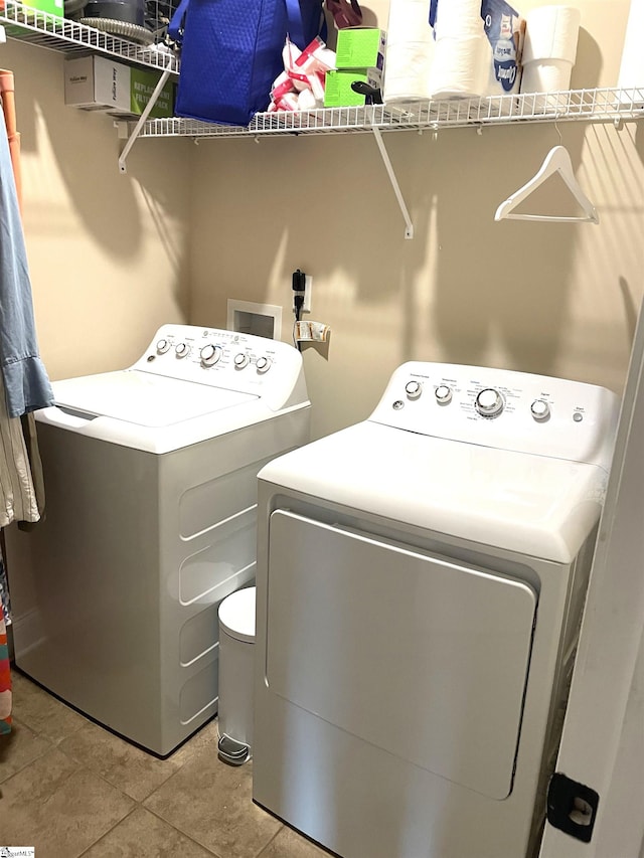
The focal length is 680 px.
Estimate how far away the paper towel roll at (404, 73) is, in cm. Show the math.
Edges: (407, 42), (407, 103)
Physical size ≈ 13.5 cm
Size in the image = 103 − 42 = 61 px
Distance from the camera = focal length × physical size / size in the image = 680 × 13.5 / 61 = 150.5 cm
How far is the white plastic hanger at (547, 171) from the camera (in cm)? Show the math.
Edges: (493, 216), (598, 216)
Physical size ≈ 23.1 cm
Size in the image = 598 − 493 = 105 px
Distance from the camera = focal length × physical size / size in the image = 680 × 23.1 / 105 = 149.6 cm
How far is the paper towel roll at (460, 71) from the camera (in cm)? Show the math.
Edges: (460, 37), (460, 99)
Physical size ≈ 13.2 cm
Size in the image = 99 − 37 = 62 px
Distance from the camera = focal length × physical size / size in the image = 680 × 13.2 / 62 = 144.8 cm
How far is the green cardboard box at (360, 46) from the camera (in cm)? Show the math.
Edges: (335, 48), (385, 48)
Physical size ≈ 12.2 cm
Size in the image = 385 − 335 = 50 px
Distance from the camera = focal length × physical size / size in the image = 680 × 12.2 / 50 = 165.9 cm
